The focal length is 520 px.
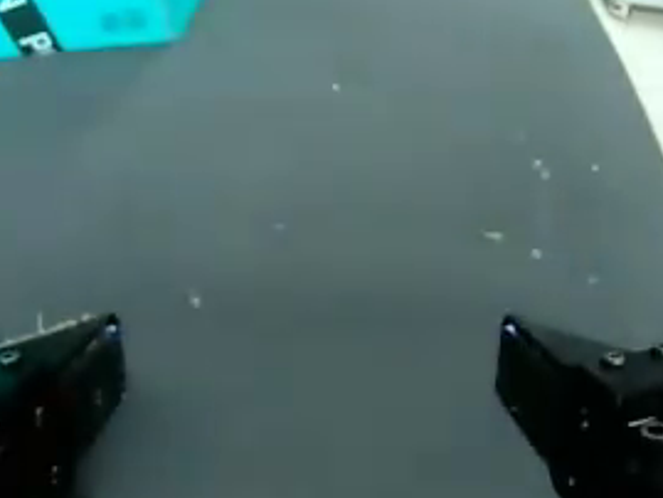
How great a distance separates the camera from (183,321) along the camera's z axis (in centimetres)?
28.9

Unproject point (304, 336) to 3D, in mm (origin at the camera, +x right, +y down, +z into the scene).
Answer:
(-14, 48, 281)

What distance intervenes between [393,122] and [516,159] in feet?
0.30

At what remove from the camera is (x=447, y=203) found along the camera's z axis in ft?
1.05

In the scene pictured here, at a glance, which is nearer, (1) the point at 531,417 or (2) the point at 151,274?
(1) the point at 531,417

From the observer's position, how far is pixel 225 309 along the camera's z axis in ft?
0.96

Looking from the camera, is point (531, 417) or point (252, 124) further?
point (252, 124)

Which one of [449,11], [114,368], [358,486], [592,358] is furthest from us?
[449,11]

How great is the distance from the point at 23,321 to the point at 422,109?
312 mm

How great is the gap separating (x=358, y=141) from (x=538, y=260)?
5.70 inches

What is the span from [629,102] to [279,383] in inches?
13.00

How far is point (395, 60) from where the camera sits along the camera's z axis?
396 millimetres

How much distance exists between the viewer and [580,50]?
0.39 m

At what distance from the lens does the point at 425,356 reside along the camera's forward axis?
0.885 ft

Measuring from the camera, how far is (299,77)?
15.39 inches

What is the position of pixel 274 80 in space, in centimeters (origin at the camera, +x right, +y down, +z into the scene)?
(-4.4, -13.2, 39.2)

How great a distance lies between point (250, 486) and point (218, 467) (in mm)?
19

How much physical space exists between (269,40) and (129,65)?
13.0 centimetres

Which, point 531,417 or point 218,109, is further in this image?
point 218,109

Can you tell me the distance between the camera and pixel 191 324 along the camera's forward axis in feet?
0.94

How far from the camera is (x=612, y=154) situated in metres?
0.33

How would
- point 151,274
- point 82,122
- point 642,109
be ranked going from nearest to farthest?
point 151,274
point 642,109
point 82,122

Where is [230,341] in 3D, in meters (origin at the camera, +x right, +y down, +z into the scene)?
(-0.055, 0.052, 0.281)
